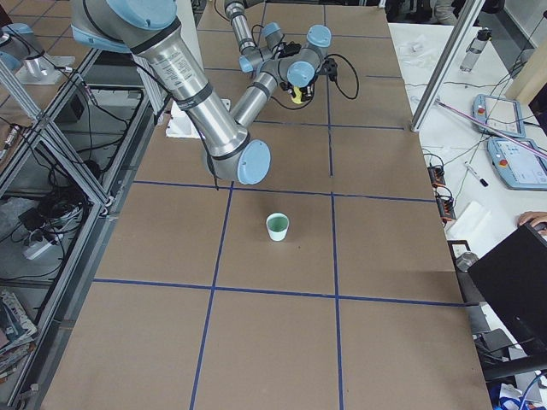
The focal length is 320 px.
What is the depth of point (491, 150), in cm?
148.7
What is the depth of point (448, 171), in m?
1.442
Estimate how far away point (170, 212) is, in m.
1.188
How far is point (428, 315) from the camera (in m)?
0.973
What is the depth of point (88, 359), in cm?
90.4
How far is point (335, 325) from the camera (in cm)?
95.8
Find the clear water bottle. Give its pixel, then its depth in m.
(474, 49), 1.825 m
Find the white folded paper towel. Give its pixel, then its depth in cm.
(475, 223), 126.4 cm
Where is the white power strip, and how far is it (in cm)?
(30, 253), 186.3 cm
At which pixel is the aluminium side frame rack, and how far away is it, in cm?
(67, 162), 175.9 cm
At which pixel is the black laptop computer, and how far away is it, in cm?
(511, 278), 83.1 cm
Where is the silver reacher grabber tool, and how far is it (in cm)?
(502, 133), 151.9 cm
